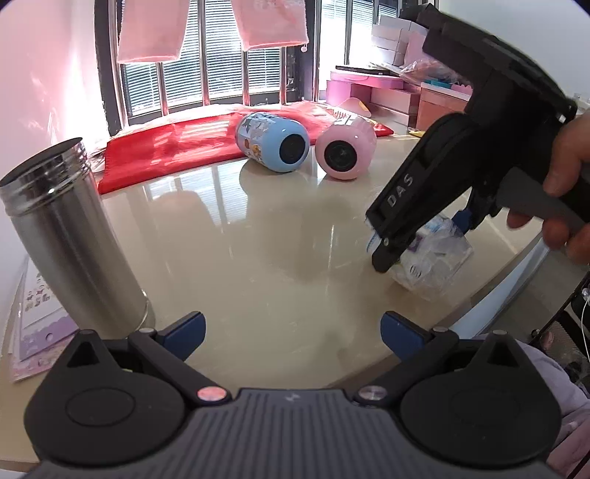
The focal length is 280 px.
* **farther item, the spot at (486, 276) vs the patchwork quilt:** Not in view
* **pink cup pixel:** (347, 151)
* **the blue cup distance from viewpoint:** 37 centimetres
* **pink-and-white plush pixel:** No pink-and-white plush in view
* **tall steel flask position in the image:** (70, 243)
